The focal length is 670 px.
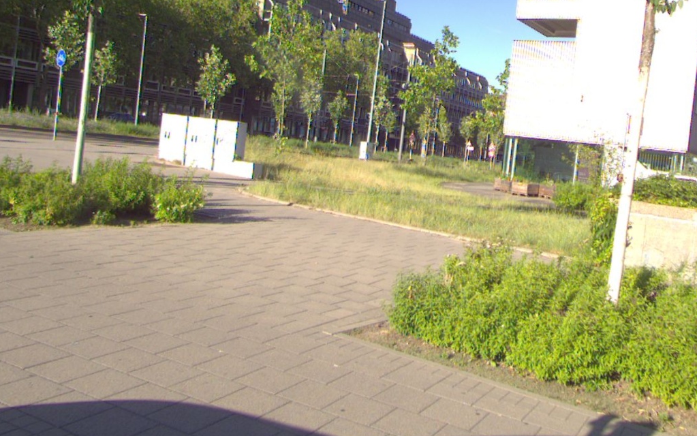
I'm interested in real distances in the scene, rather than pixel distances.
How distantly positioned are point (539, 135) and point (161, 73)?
55.7 m

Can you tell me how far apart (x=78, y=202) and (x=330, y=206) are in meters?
4.69

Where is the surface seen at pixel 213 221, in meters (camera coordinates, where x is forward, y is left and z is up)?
(9.48, 1.79, -0.03)

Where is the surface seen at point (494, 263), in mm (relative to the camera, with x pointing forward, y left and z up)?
(6000, -1330, -402)

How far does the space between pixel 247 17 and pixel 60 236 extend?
75191 mm

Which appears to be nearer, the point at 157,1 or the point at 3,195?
the point at 3,195

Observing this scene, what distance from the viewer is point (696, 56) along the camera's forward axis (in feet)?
94.5

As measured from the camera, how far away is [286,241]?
8.40m

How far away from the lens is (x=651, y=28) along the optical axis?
4859 millimetres

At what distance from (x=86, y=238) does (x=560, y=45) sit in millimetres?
29953

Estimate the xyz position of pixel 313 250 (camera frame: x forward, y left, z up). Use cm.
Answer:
(801, 37, -35)

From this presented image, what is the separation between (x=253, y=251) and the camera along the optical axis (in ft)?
25.2

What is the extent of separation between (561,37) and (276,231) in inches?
1293

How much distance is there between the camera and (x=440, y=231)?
1051cm

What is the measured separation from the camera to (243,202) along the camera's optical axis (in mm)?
12019

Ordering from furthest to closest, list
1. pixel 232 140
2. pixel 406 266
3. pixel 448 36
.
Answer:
pixel 448 36, pixel 232 140, pixel 406 266

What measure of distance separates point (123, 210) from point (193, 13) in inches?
2769

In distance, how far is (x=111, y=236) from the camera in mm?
7806

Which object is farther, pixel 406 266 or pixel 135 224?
pixel 135 224

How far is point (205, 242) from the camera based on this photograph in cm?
789

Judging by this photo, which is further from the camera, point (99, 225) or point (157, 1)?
point (157, 1)

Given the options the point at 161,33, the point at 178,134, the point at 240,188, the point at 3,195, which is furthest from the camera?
the point at 161,33

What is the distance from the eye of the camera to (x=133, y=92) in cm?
8096
